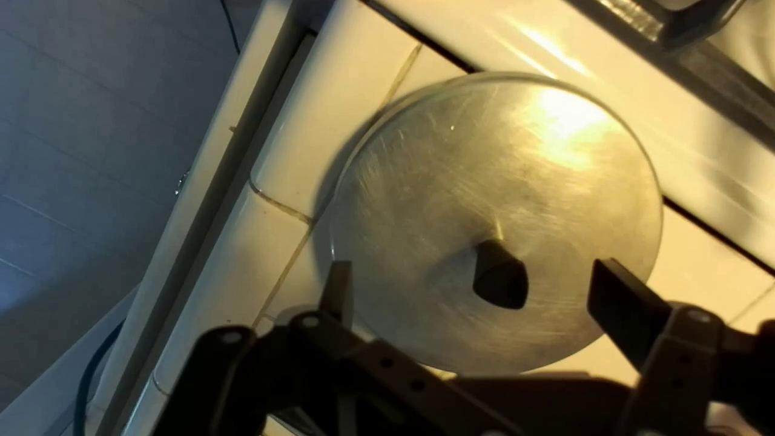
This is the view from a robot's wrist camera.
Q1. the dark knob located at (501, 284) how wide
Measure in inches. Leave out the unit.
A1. 0.8

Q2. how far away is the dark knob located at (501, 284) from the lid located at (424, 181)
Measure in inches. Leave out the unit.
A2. 2.2

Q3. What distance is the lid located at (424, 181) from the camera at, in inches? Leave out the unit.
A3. 7.7

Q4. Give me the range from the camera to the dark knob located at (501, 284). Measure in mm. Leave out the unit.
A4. 174

